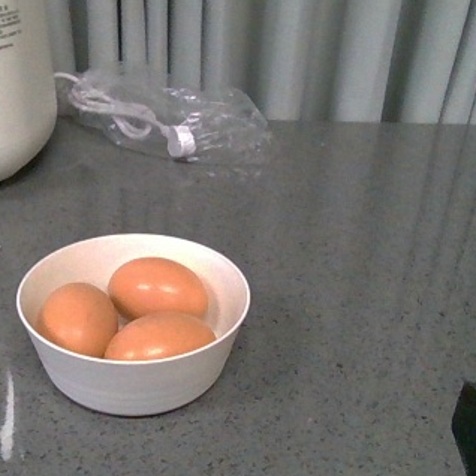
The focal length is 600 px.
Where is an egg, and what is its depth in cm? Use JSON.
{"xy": [159, 334], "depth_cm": 27.6}
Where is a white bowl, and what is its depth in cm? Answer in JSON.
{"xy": [102, 385], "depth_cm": 26.9}
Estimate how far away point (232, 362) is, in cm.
32.6
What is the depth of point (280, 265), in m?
0.416
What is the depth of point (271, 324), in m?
0.356
